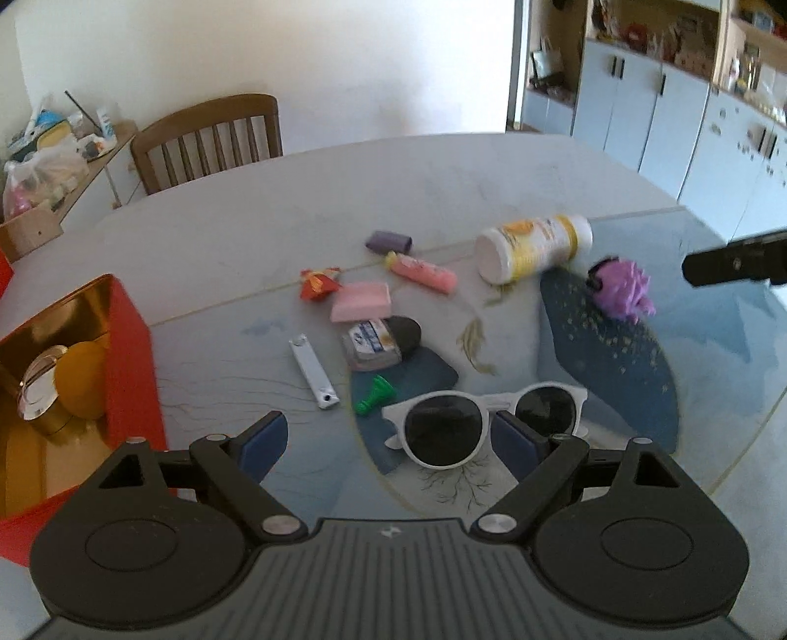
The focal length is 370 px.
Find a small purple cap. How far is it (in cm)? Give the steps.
Location: (381, 243)
Endpoints: (367, 240), (411, 246)
Apparent size = √((411 - 367)² + (246 - 240)²) = 44 px
True size ≈ 4.0 cm
Depth = focal length · true size / apparent size = 370 · 4.0 / 44 = 33.6 cm
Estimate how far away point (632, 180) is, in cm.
45.3
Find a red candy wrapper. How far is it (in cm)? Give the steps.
Location: (318, 283)
Endpoints: (302, 284), (338, 284)
Apparent size = 338 - 302 = 36 px
True size ≈ 2.7 cm
Depth = focal length · true size / apparent size = 370 · 2.7 / 36 = 27.8 cm
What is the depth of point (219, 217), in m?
0.385
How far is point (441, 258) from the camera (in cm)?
31.6
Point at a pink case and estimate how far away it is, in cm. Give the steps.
Location: (359, 301)
Endpoints: (333, 303), (390, 298)
Apparent size = √((390 - 333)² + (303 - 298)²) = 57 px
True size ≈ 4.1 cm
Depth = focal length · true size / apparent size = 370 · 4.1 / 57 = 26.6 cm
